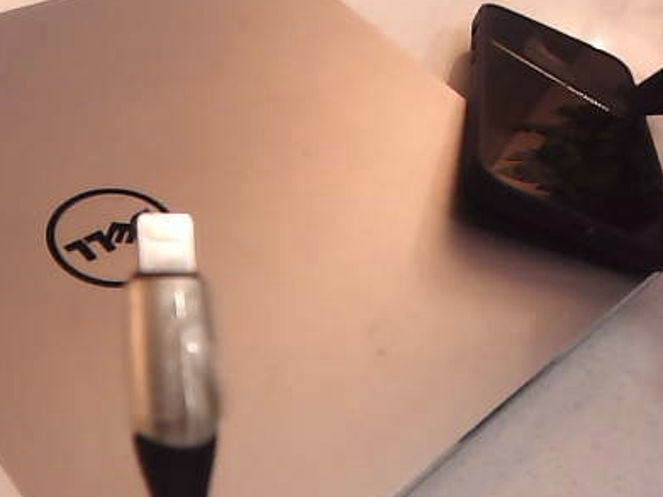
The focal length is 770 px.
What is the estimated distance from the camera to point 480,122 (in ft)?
0.980

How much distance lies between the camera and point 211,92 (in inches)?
11.32

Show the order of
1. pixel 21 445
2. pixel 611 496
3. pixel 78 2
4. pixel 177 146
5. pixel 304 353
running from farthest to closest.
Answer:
pixel 78 2, pixel 177 146, pixel 611 496, pixel 304 353, pixel 21 445

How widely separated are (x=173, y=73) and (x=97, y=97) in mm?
32

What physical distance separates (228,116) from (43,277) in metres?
0.097

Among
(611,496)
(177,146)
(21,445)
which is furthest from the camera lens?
(177,146)

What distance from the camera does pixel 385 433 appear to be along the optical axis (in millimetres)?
213

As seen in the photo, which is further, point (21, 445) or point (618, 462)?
point (618, 462)

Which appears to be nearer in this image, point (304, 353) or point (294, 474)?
point (294, 474)

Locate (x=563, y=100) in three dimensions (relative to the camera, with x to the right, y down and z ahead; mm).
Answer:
(94, -60, 327)

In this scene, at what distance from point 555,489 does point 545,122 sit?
14.3 centimetres

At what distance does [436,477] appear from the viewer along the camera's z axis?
0.759 ft

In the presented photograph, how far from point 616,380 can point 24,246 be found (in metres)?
0.202

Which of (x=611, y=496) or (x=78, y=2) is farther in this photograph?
(x=78, y=2)

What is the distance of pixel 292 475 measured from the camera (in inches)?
7.76

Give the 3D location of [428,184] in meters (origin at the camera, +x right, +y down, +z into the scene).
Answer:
(0.035, -0.023, 0.284)

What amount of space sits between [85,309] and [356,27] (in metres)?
0.185

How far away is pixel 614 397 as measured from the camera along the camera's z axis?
26.9cm

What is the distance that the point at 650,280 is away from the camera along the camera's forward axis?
0.283 m

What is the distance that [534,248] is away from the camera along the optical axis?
275mm

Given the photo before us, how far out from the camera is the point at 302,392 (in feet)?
0.702

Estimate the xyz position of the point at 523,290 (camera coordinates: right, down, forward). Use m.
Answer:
(0.064, 0.014, 0.261)

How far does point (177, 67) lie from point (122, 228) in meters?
0.084
